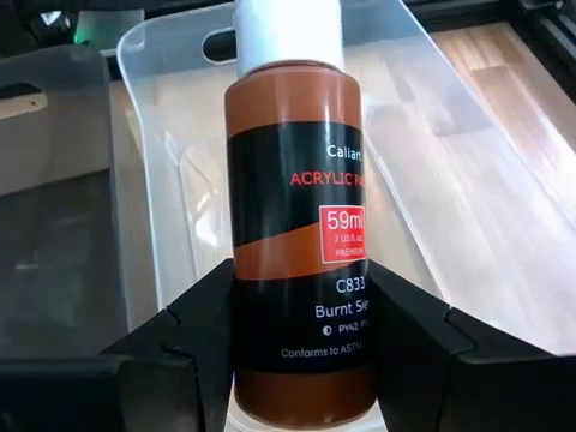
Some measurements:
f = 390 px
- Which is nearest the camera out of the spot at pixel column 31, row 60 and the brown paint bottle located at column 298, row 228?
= brown paint bottle located at column 298, row 228
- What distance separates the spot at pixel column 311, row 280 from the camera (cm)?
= 8.3
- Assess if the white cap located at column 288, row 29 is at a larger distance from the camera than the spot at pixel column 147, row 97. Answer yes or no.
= No
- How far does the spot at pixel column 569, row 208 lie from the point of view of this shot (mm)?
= 221
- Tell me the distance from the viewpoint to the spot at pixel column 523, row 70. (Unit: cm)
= 27.9
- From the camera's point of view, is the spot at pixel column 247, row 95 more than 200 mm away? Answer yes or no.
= No
